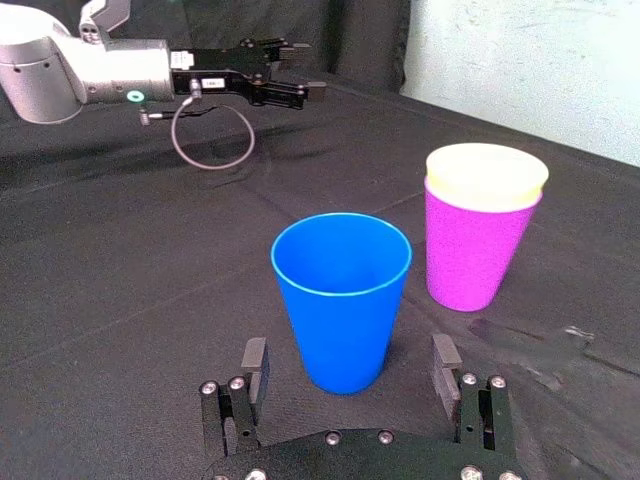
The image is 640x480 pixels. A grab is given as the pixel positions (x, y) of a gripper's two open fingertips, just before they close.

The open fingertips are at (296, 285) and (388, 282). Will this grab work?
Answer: No

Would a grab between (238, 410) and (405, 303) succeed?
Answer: No

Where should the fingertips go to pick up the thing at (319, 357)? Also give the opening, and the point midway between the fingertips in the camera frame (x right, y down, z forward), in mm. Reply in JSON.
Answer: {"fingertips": [[256, 298], [428, 295]], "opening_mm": 85, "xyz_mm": [9, 25, 196]}

